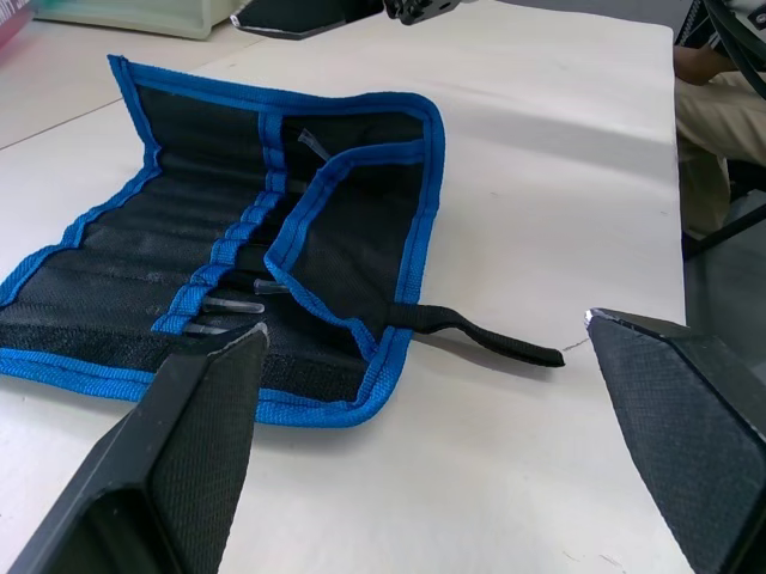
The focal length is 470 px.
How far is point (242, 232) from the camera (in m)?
0.215
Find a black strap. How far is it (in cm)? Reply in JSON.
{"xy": [426, 319], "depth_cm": 18.4}
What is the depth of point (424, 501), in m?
0.140
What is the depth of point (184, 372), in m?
0.071
